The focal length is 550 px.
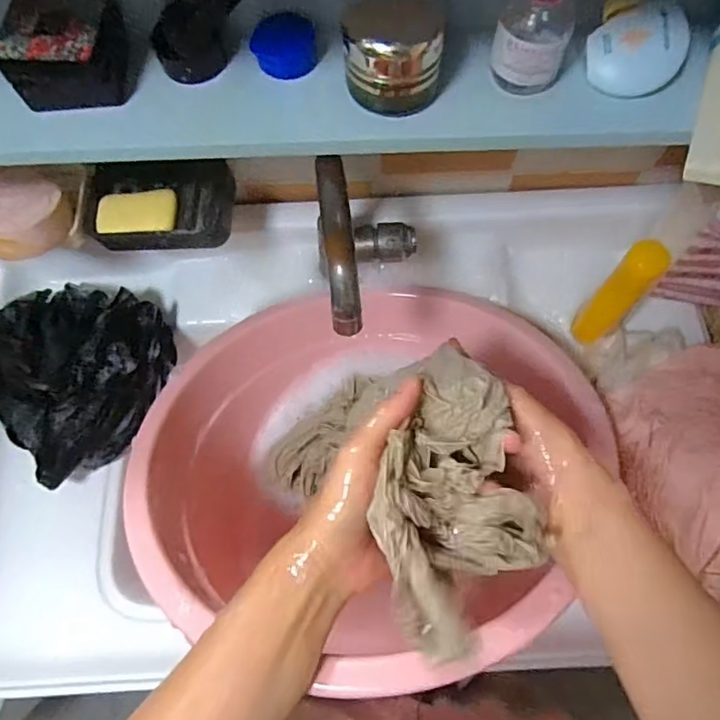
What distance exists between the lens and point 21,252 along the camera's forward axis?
507 mm

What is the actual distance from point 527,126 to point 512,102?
0.024 meters

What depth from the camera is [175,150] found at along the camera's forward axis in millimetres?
438

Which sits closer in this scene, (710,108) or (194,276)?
(710,108)

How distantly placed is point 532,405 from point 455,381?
0.195ft

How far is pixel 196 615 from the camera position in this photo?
386mm

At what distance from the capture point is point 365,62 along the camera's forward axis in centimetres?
36.9

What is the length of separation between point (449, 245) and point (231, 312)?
10.52 inches

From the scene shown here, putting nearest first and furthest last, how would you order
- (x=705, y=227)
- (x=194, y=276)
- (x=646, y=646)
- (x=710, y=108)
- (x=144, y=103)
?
(x=646, y=646), (x=710, y=108), (x=144, y=103), (x=705, y=227), (x=194, y=276)

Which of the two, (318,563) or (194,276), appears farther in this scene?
(194,276)

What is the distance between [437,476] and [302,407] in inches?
12.59

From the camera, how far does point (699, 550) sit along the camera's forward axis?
45.2 cm

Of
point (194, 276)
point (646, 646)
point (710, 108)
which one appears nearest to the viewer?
point (646, 646)

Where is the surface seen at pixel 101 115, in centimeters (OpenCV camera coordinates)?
(-19.5, -18.5, 41.7)

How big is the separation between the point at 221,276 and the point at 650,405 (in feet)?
1.608

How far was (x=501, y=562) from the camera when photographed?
329 millimetres

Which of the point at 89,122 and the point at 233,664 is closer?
the point at 233,664

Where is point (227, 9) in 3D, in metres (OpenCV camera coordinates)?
(-0.094, -0.249, 0.392)

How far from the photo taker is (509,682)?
56.8cm

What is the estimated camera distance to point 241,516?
23.58 inches

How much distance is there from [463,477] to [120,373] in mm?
398

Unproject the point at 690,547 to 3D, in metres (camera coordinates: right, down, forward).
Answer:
(0.277, 0.158, 0.456)

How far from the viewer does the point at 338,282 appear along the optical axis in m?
0.398
